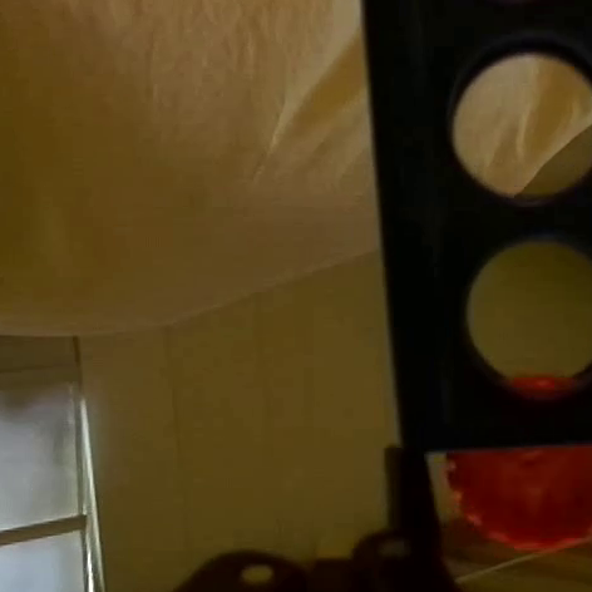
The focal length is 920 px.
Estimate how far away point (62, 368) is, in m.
1.299
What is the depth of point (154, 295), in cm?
53.4
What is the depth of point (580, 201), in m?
0.153
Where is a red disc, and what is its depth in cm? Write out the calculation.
Position in the image: (539, 493)
Opposite edges: (539, 448), (544, 548)
Span in pixels = sqrt((544 - 539)**2 + (548 - 448)**2) = 100 px
True span ~ 1.7 cm
Distance = focal length * true span / span in pixels = 920 * 1.7 / 100 = 15.6 cm
